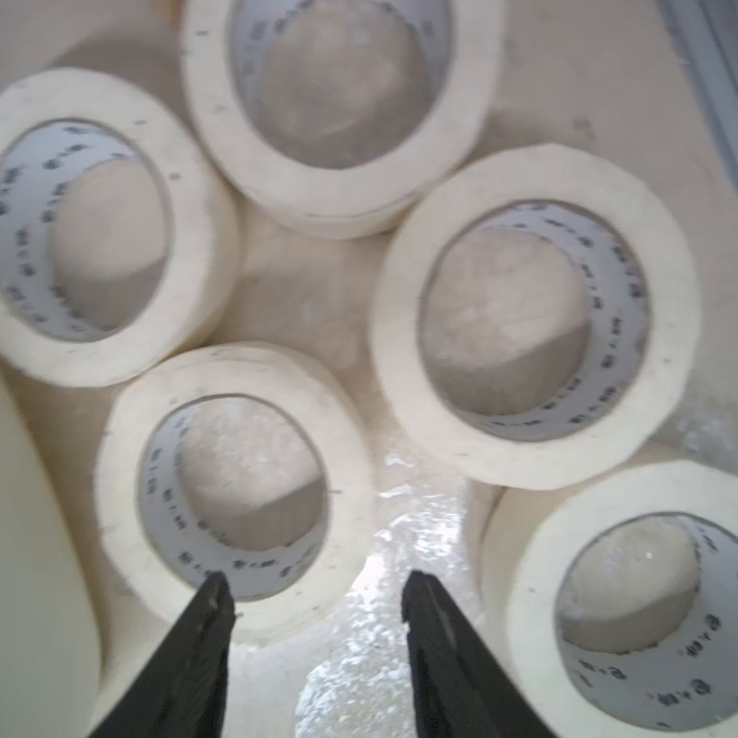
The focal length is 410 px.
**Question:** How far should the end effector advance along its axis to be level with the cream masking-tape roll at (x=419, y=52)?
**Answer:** It's 0.157 metres.

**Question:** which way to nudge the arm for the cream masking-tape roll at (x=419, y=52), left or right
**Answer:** My answer: right.

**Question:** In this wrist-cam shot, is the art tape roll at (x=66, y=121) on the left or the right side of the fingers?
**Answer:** Looks like left.

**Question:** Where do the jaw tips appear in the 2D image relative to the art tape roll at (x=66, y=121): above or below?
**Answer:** In the 2D image, the jaw tips are below the art tape roll at (x=66, y=121).

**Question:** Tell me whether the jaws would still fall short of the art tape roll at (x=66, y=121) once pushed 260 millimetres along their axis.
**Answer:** no

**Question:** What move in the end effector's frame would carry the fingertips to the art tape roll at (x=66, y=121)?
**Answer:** In the end effector's own frame, reaching the art tape roll at (x=66, y=121) takes a move of 0.101 metres to the left, 0.096 metres up and 0.122 metres forward.

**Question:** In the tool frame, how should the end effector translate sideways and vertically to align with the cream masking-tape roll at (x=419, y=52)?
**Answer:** Go 0.041 metres to the right and 0.122 metres up.

